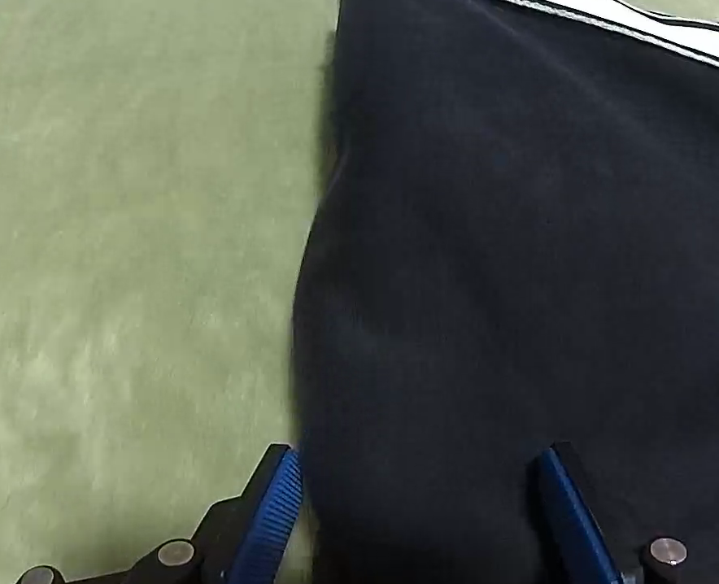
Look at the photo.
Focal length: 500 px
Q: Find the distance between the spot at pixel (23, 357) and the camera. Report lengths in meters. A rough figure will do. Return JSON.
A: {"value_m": 0.15}
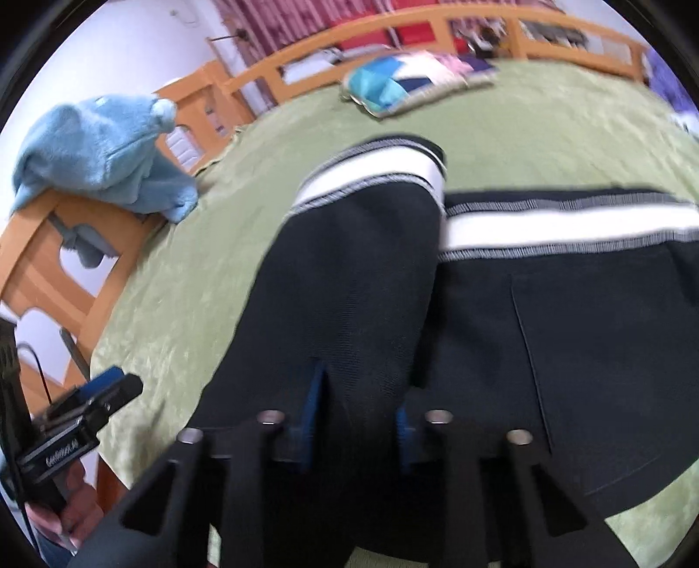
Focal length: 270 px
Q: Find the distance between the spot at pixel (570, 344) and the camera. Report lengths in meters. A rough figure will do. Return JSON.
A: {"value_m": 0.12}
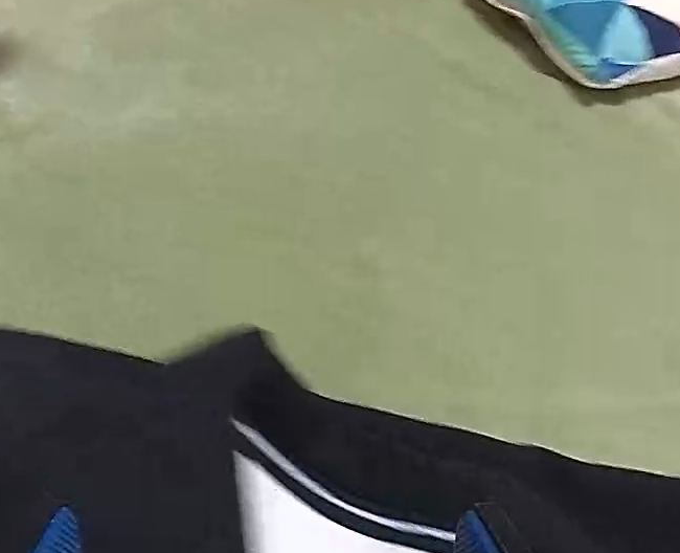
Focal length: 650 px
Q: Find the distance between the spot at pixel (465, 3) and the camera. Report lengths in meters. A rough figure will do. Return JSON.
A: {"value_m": 0.60}
